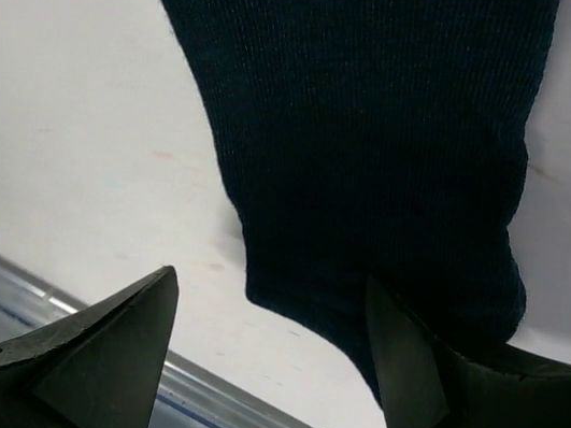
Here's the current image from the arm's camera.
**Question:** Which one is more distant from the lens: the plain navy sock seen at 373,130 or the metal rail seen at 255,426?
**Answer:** the metal rail

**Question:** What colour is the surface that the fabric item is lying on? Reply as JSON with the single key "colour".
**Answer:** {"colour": "white"}

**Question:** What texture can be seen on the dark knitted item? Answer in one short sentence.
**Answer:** It has fine ribbed lines running along its length.

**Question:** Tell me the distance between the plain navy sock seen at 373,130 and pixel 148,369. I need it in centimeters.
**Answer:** about 9.0 cm

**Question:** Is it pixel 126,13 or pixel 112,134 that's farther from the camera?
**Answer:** pixel 112,134

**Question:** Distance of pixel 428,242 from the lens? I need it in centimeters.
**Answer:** about 12.1 cm

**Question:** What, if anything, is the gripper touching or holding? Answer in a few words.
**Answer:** Possibly touching the dark fabric, not clearly gripping it

